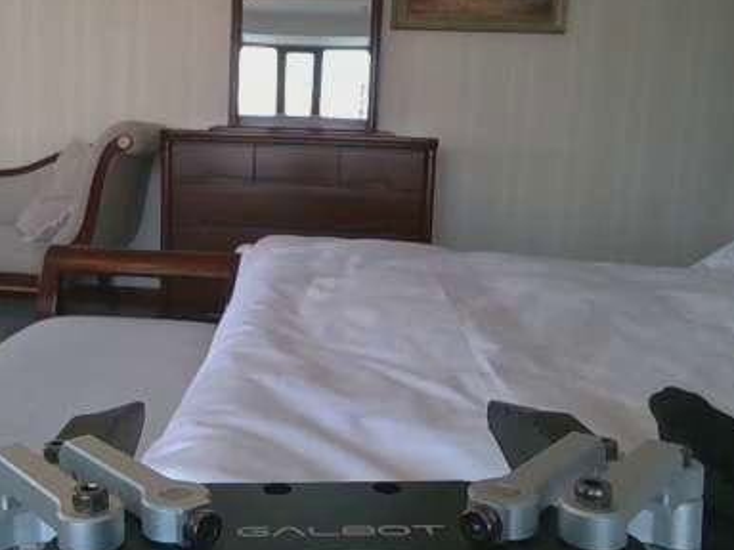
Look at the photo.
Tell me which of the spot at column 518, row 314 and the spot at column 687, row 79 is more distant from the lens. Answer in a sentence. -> When the spot at column 518, row 314 and the spot at column 687, row 79 are compared by camera distance, the farther is the spot at column 687, row 79.
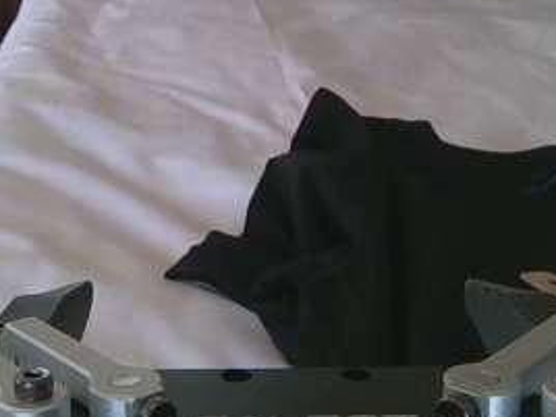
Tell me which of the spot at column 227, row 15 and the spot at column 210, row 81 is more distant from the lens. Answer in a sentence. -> When the spot at column 227, row 15 and the spot at column 210, row 81 are compared by camera distance, the farther is the spot at column 227, row 15.
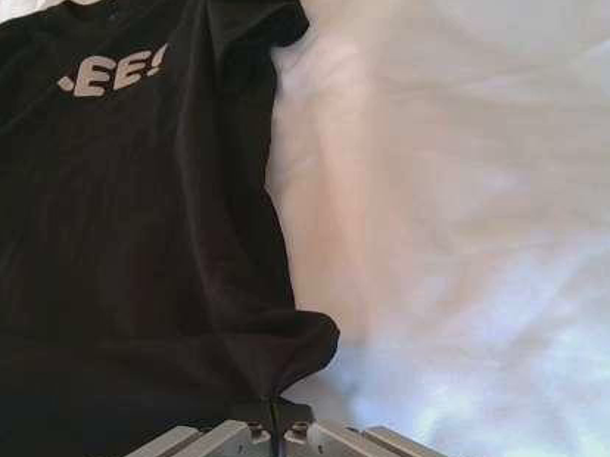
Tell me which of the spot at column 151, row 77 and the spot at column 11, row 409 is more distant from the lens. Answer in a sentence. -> When the spot at column 151, row 77 and the spot at column 11, row 409 are compared by camera distance, the farther is the spot at column 151, row 77.
